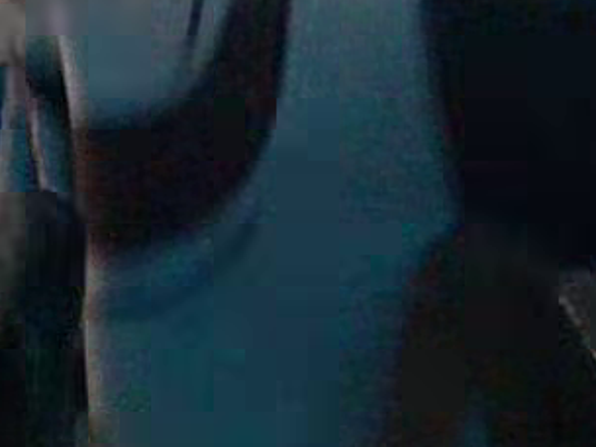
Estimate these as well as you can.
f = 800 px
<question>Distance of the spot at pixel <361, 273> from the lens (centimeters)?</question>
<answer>approximately 10.5 centimeters</answer>
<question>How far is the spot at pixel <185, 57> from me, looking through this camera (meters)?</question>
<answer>approximately 0.108 meters</answer>
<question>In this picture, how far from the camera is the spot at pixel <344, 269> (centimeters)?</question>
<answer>approximately 10.4 centimeters</answer>
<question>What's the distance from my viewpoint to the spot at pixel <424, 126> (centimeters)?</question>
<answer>approximately 11.3 centimeters</answer>
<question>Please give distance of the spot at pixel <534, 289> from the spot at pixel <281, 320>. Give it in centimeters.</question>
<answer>approximately 3.4 centimeters</answer>
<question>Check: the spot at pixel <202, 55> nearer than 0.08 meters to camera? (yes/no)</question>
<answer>no</answer>
